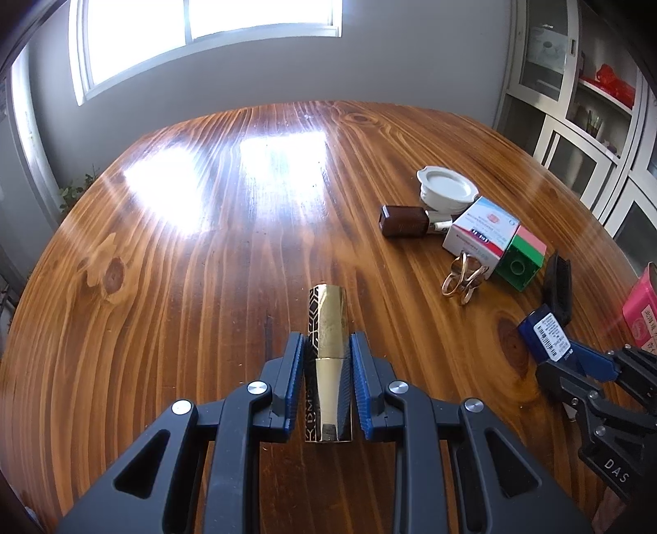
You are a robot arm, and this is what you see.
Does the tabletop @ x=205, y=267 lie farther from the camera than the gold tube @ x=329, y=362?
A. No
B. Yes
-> B
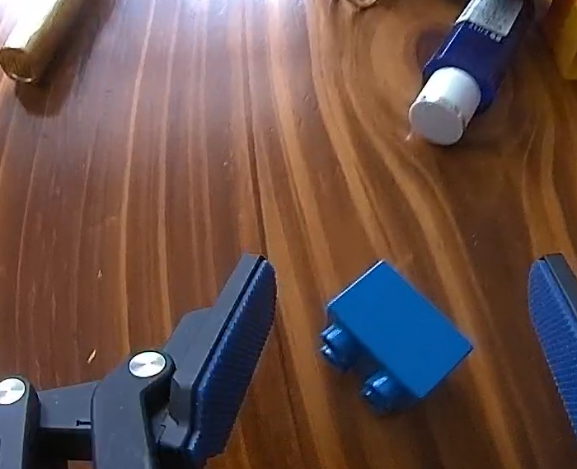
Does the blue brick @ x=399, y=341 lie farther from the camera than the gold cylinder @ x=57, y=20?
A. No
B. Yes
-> A
